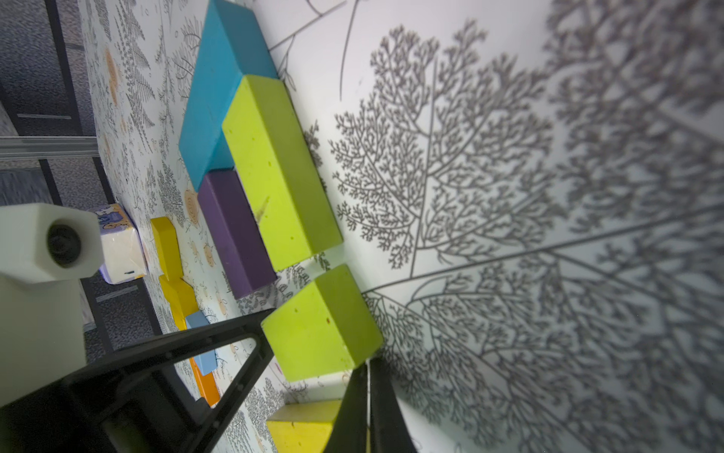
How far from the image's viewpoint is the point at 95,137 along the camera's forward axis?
0.611 meters

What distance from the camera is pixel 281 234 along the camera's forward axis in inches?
3.55

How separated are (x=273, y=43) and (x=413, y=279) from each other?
0.091 meters

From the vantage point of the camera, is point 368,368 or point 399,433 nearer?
point 399,433

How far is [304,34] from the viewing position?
0.081 meters

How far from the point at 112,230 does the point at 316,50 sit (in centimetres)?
56.8

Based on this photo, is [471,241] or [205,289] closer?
[471,241]

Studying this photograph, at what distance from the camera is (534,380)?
59 millimetres

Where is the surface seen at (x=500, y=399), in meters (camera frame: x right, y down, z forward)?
(0.035, 0.042, 0.066)

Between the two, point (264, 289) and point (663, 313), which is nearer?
point (663, 313)

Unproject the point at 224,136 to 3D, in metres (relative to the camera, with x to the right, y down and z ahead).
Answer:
(-0.060, -0.037, 0.109)

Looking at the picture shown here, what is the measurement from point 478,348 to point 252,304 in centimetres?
14.7

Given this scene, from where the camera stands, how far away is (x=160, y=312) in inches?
21.56

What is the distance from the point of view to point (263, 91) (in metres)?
0.085

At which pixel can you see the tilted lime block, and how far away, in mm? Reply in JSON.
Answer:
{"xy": [321, 326], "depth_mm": 86}

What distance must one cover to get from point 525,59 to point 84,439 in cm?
17.3

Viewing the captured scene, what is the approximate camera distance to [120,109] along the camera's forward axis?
0.311 meters

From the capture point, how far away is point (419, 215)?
0.069 meters
